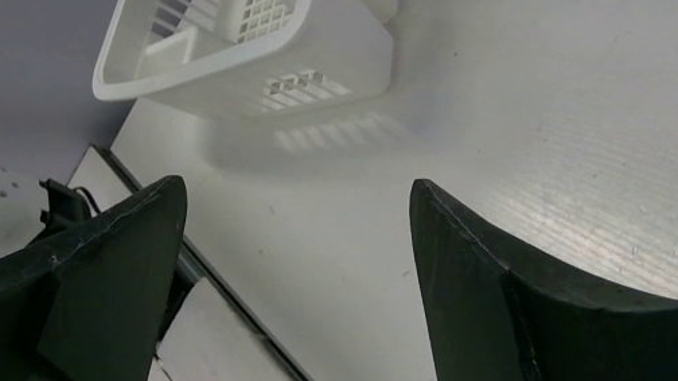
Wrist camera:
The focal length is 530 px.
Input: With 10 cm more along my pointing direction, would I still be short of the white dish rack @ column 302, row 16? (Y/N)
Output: Y
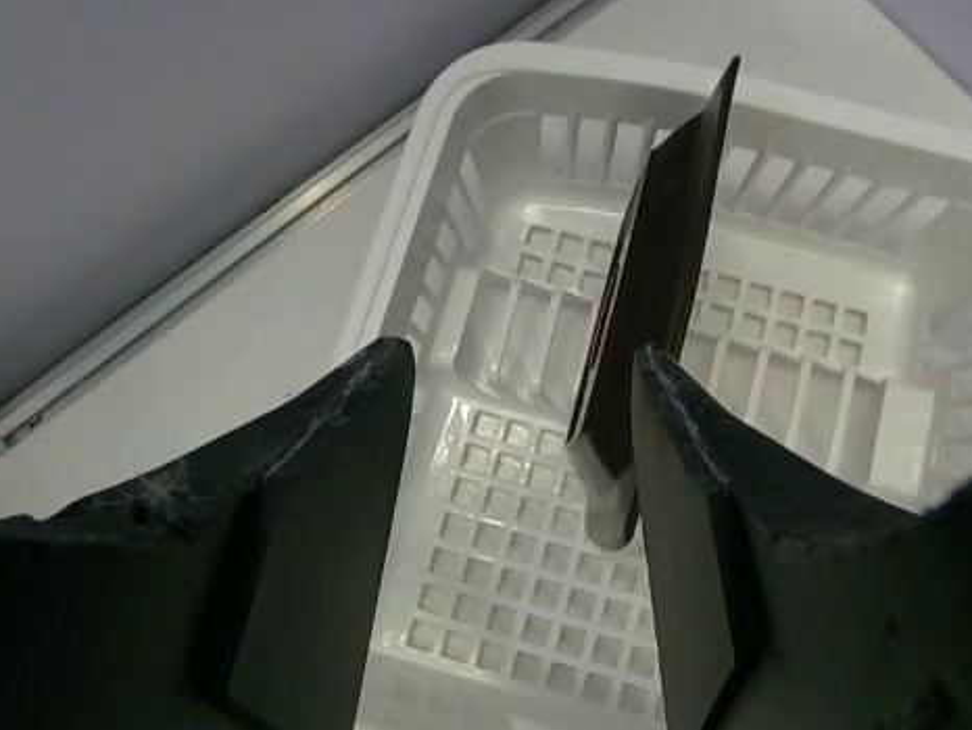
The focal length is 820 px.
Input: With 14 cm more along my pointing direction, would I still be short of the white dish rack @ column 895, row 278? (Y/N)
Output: Y
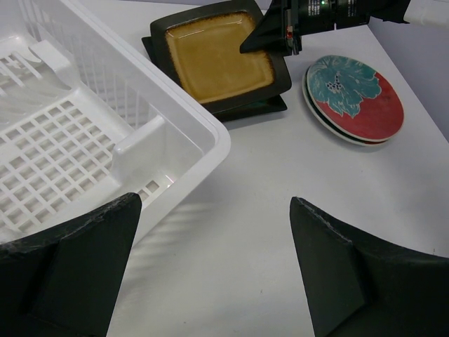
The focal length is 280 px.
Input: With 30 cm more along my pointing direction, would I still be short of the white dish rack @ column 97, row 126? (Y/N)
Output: N
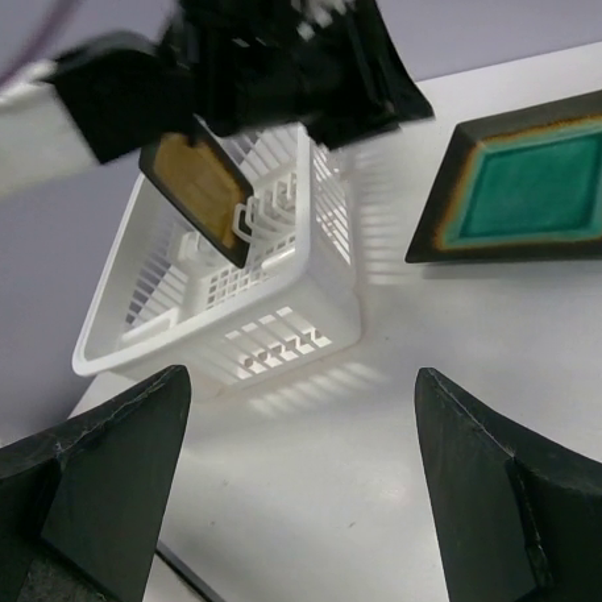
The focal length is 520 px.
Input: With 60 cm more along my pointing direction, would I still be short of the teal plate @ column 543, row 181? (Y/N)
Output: N
